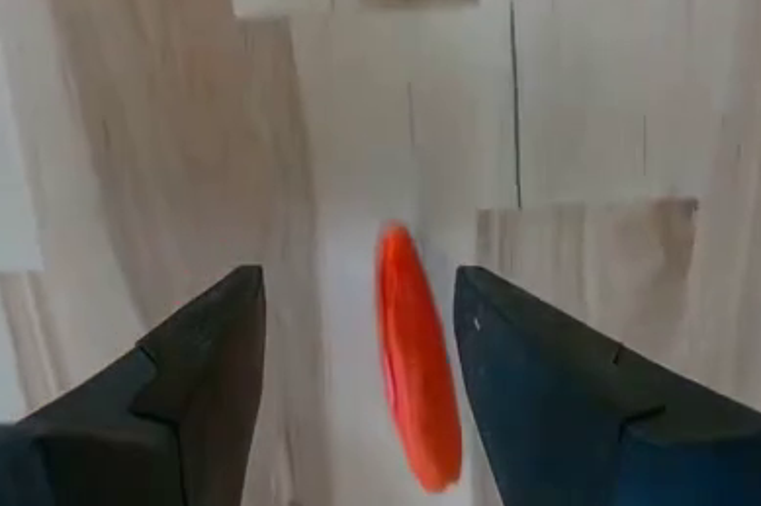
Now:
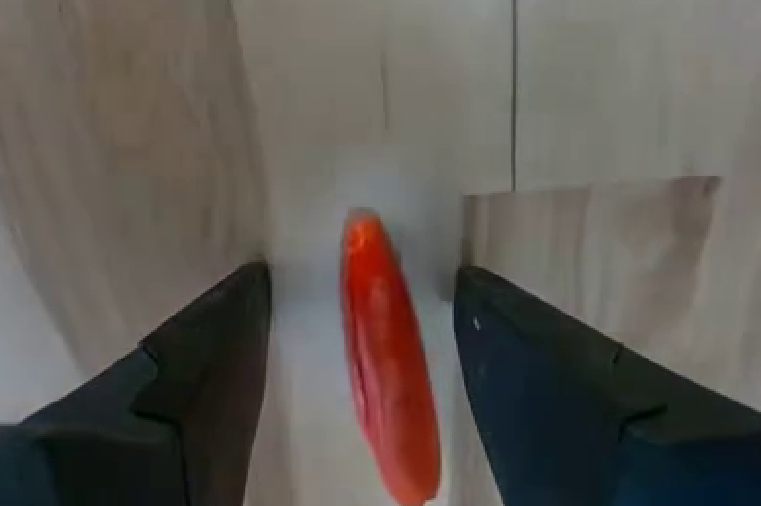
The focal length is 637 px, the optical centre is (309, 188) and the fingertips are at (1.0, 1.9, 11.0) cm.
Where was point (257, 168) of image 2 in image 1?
[309, 183]
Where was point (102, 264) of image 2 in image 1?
[179, 261]
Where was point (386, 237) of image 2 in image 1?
[412, 245]
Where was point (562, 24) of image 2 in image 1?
[557, 71]
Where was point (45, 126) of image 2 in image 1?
[144, 144]
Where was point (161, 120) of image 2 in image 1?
[234, 141]
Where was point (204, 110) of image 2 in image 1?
[268, 134]
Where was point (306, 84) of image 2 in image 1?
[349, 116]
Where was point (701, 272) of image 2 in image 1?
[690, 285]
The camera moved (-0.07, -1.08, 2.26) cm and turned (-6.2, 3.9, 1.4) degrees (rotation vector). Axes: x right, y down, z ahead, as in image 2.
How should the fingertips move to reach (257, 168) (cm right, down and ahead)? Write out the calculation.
Match in image 1: (309, 183)
Lens distortion: small
Without the rotation = (309, 183) rotated by (6.2, -3.9, -1.4) degrees = (264, 114)
Parallax in y = 114 - 168 = -54 px
Pixels from centre = 114 - 188 = -74 px
Depth = (focal length * move down - pixels from centre * move ahead) / parallax = (637 * (-1.08) - (-74) * 2.26) / (-54) = (-687.96 - (-167.24)) / (-54) = -520.72 / (-54) = 9.6 cm
Right of the camera = (x - centre x) * depth / focal length = (257 - 309) * 9.6 / 637 = -0.8 cm
Down from the camera = (y - centre y) * depth / focal length = (168 - 188) * 9.6 / 637 = -0.3 cm
Offset = (right, down, depth) - fingertips = (-0.8, -0.3, 9.6) - (1.0, 1.9, 11.0) = (-1.8, -2.2, -1.4) cm
Between the fingers? no
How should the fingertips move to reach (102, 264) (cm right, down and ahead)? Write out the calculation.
Match in image 1: (179, 261)
Lens distortion: small
Without the rotation = (179, 261) rotated by (6.2, -3.9, -1.4) degrees = (135, 196)
Parallax in y = 196 - 264 = -68 px
Pixels from centre = 196 - 188 = 8 px
Depth = (focal length * move down - pixels from centre * move ahead) / parallax = (637 * (-1.08) - 8 * 2.26) / (-68) = (-687.96 - 18.08) / (-68) = -706.04 / (-68) = 10.4 cm
Right of the camera = (x - centre x) * depth / focal length = (102 - 309) * 10.4 / 637 = -3.4 cm
Down from the camera = (y - centre y) * depth / focal length = (264 - 188) * 10.4 / 637 = 1.2 cm
Offset = (right, down, depth) - fingertips = (-3.4, 1.2, 10.4) - (1.0, 1.9, 11.0) = (-4.4, -0.7, -0.6) cm
Between the fingers? maybe
